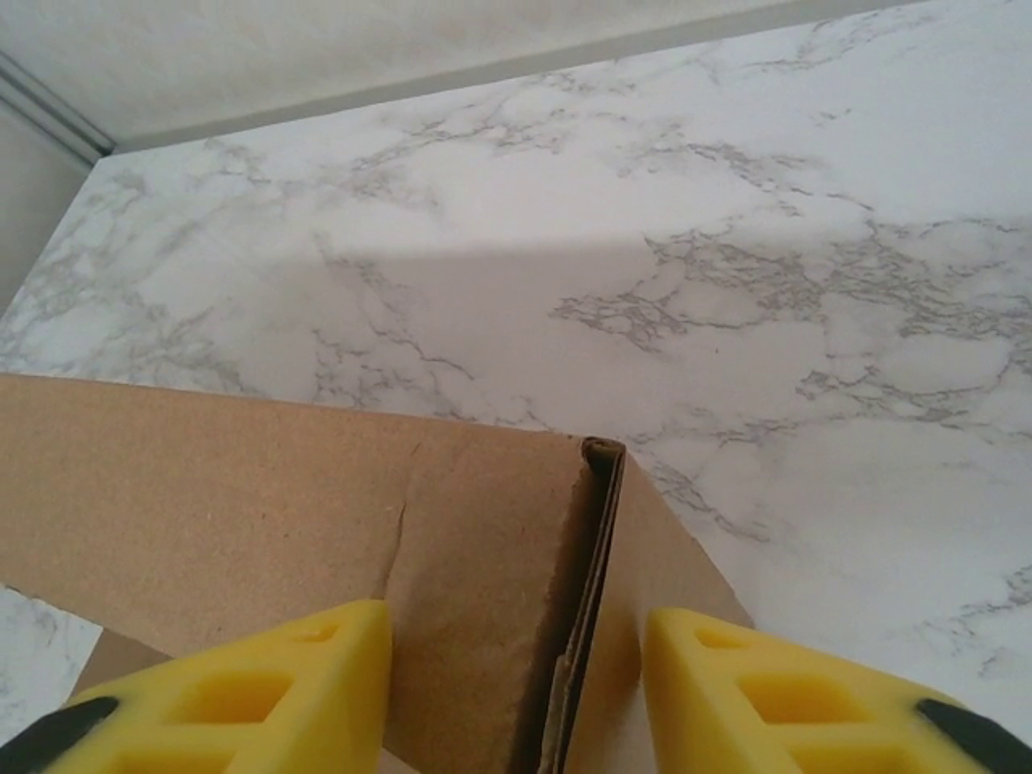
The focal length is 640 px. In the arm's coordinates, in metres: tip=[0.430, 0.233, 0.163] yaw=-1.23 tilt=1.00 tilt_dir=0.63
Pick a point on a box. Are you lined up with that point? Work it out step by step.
Box: at (184, 520)
Spot straight below the gripper: (519, 637)
Error right in the picture ≈ -0.061 m
Error up in the picture ≈ 0.022 m
Picture right, in the arm's axes = (cos(yaw), sin(yaw)) = (cos(-1.23), sin(-1.23)) = (0.334, -0.942)
Picture up, in the arm's axes = (-sin(yaw), cos(yaw)) = (0.942, 0.334)
Move = error right * picture right + error up * picture up = -0.061 * (0.334, -0.942) + 0.022 * (0.942, 0.334) = (0.000, 0.065) m
Target = tip + move = (0.430, 0.233) + (0.000, 0.065) = (0.430, 0.298) m
Length of the move = sqrt(0.000^2 + 0.065^2) = 0.065 m
Lined up (within 0.02 m)? 0.065 >= 0.02, so no
